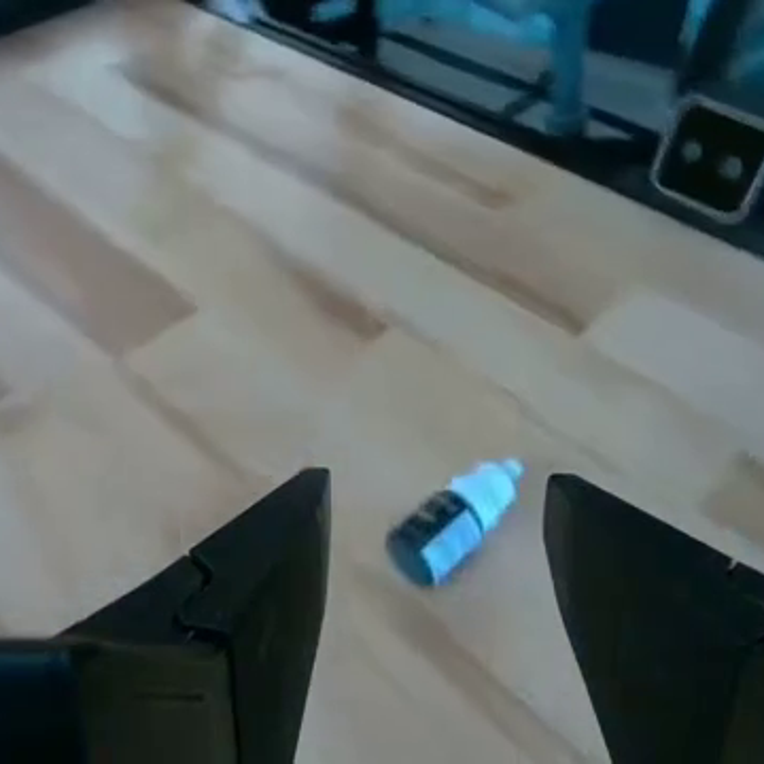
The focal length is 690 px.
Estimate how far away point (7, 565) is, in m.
0.223
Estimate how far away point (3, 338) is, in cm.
29.7
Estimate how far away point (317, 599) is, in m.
0.090
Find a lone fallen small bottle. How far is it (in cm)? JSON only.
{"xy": [453, 521], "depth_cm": 21.5}
